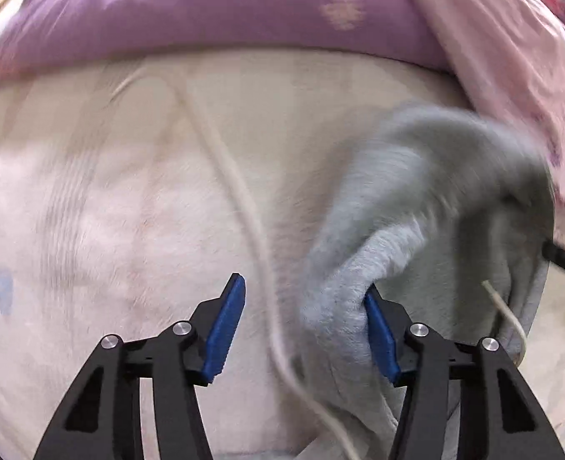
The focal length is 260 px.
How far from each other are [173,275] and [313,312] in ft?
0.24

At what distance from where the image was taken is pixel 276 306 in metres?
0.13

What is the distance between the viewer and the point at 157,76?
13.9cm

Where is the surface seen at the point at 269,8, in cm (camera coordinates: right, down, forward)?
(-1.3, -17.3, 14.5)

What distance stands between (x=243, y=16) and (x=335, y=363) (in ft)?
0.76

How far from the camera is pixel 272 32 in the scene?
15.2cm

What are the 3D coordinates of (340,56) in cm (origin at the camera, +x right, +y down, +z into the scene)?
(4.2, -12.8, 15.5)

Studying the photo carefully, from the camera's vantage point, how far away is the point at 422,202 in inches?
4.46

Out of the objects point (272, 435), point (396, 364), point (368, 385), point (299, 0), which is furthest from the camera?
point (299, 0)

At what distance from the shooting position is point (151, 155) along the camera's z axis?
0.421 feet

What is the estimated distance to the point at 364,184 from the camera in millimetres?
111

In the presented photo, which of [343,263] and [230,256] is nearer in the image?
[343,263]

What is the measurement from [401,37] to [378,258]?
0.20 meters

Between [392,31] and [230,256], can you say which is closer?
[230,256]

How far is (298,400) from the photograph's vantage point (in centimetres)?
11.9

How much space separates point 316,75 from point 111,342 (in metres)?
0.18

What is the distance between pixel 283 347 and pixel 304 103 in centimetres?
13.9

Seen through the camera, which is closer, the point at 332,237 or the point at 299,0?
the point at 332,237

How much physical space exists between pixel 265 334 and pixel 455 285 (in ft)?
0.39

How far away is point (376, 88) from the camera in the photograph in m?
0.15

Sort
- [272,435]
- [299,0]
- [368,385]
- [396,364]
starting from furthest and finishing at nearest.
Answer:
[299,0] > [272,435] > [368,385] > [396,364]

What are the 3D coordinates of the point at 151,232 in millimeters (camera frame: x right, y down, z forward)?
(-69, 2, 123)

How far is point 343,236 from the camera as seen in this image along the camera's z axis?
107 mm
